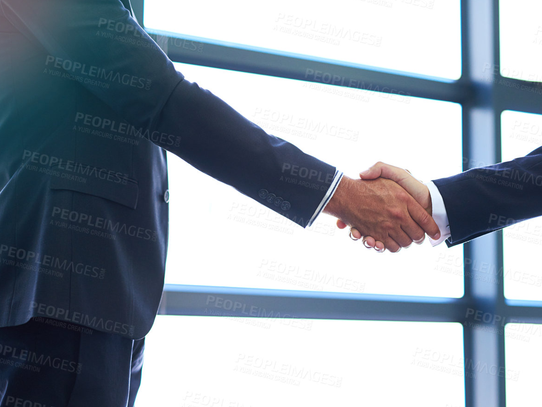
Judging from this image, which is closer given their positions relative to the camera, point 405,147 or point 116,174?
point 116,174

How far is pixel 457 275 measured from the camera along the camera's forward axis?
2204 millimetres

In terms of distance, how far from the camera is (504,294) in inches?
84.3

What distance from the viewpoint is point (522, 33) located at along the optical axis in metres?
2.41

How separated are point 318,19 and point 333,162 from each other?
0.54m

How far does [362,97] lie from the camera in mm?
2153

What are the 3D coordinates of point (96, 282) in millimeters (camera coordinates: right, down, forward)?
(-315, 144, 1032)

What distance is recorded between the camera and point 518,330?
2186mm

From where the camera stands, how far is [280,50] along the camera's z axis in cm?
204

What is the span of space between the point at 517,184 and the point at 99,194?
1188mm

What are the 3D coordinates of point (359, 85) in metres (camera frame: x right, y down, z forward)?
(0.33, -0.43, 2.12)

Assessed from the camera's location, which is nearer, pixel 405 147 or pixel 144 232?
pixel 144 232

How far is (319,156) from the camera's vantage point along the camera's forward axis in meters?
2.10

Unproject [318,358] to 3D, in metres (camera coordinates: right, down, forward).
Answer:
(0.17, 0.55, 1.99)

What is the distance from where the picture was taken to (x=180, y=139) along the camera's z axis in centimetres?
118

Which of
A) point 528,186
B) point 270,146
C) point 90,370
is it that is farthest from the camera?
point 528,186

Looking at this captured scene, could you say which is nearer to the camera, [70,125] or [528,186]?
[70,125]

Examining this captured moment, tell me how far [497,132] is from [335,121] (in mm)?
637

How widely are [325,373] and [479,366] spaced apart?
0.63 metres

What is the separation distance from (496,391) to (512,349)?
0.64 feet

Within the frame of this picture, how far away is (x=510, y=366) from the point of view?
2.18 m

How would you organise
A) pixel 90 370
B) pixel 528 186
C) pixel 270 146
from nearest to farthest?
pixel 90 370, pixel 270 146, pixel 528 186

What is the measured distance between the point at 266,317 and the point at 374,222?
571 mm
